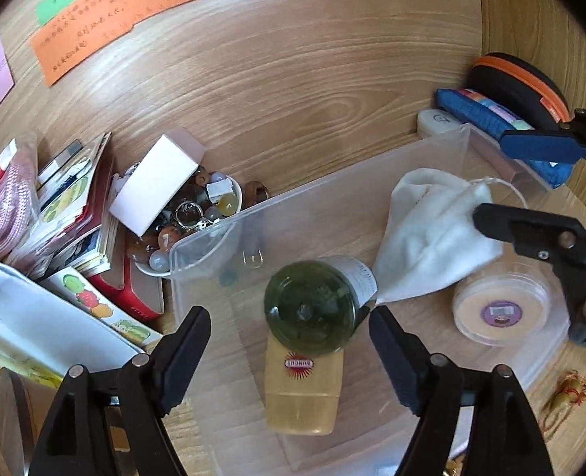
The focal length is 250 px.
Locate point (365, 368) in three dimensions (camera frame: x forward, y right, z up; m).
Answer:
(0.143, 0.048, -0.086)

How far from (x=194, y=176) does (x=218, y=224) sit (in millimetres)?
75

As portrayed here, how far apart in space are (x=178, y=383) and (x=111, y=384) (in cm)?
2.5

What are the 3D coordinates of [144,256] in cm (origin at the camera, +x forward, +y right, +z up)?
(16.7, -11.4, -1.3)

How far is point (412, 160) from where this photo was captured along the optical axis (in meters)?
0.164

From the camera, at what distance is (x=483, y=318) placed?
0.114 metres

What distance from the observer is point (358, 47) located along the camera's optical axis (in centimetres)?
19.2

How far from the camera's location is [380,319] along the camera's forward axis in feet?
0.323

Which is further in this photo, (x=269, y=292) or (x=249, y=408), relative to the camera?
(x=249, y=408)

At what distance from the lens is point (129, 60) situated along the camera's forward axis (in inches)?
5.02

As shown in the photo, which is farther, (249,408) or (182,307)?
(249,408)

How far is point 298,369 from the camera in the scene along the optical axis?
12.6 cm

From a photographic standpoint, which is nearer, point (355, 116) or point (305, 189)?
point (305, 189)

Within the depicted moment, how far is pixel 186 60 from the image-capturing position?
15.1cm

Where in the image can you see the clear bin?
(205, 241)

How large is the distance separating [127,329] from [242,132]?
20.1 cm

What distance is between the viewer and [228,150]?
22.5 cm

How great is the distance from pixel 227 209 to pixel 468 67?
0.396 metres
